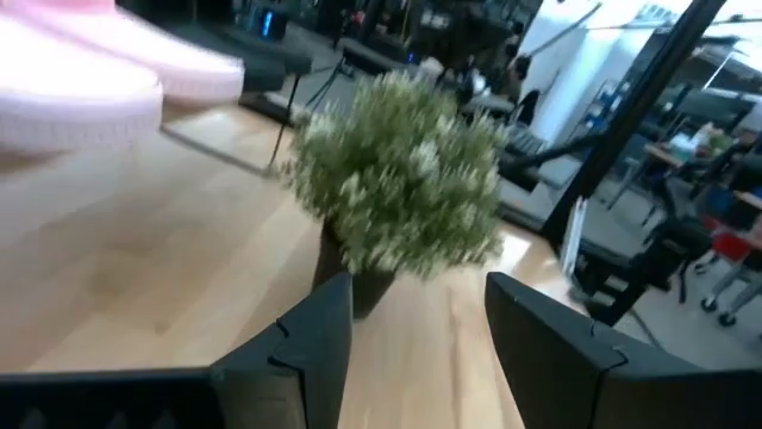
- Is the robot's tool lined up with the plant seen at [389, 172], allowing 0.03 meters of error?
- yes
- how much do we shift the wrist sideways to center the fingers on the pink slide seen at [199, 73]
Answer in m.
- 0.137 meters left
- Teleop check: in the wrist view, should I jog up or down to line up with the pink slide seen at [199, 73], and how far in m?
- 0.059 meters up
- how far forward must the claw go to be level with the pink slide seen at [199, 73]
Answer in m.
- approx. 0.183 meters
